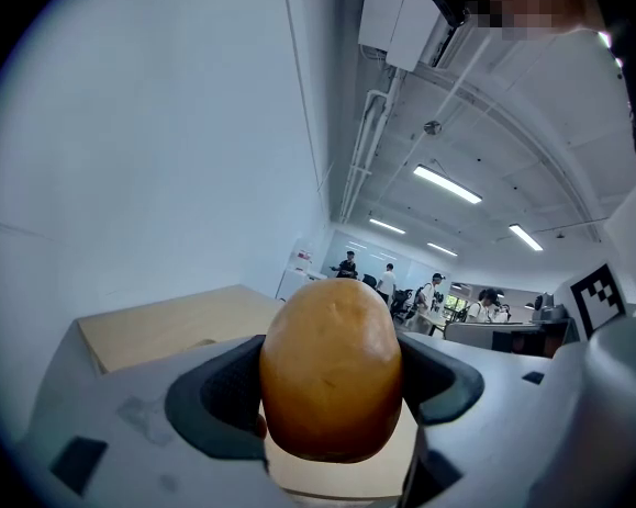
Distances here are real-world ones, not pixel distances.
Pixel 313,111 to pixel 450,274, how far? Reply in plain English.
The distance is about 5.85 metres.
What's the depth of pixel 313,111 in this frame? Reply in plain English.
Somewhere near 1.06 metres.
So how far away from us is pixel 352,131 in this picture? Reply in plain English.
2.24 metres from the camera.
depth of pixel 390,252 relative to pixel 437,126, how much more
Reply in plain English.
3.60 metres farther.
